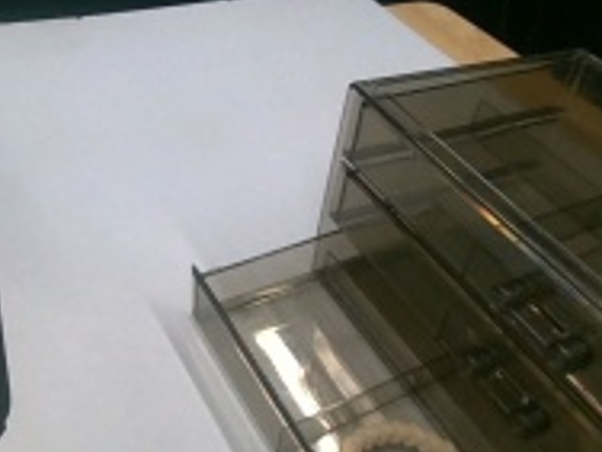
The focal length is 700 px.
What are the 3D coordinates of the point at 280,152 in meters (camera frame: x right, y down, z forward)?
(-0.013, -0.044, 0.420)

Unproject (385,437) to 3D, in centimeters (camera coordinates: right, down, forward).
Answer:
(3.2, 8.1, 26.9)

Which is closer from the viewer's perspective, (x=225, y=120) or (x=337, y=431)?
(x=337, y=431)

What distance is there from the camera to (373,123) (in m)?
0.272

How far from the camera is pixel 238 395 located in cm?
28.0

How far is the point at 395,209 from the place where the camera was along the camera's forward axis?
27.2 cm

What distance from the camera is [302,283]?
32.7 centimetres

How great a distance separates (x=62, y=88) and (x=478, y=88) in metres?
0.266

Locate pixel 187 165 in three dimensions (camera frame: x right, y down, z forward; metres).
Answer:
(-0.065, -0.035, 0.395)

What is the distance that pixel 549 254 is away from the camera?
0.212 meters

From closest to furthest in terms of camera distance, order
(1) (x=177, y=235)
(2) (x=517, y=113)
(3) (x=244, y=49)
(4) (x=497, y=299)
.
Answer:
(4) (x=497, y=299) < (2) (x=517, y=113) < (1) (x=177, y=235) < (3) (x=244, y=49)

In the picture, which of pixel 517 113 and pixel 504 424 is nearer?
pixel 504 424

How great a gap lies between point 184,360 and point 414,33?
0.393m

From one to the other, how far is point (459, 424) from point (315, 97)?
10.62 inches

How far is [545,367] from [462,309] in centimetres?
4.1

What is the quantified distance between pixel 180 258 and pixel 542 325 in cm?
17.9

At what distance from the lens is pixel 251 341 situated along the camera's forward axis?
301mm

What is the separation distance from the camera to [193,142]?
1.359ft

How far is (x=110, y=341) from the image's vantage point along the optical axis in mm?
291

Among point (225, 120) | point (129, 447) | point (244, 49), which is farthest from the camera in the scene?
point (244, 49)

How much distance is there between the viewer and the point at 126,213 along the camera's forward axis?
14.00 inches

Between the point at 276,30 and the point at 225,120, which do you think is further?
the point at 276,30

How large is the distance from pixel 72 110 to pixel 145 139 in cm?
5.3
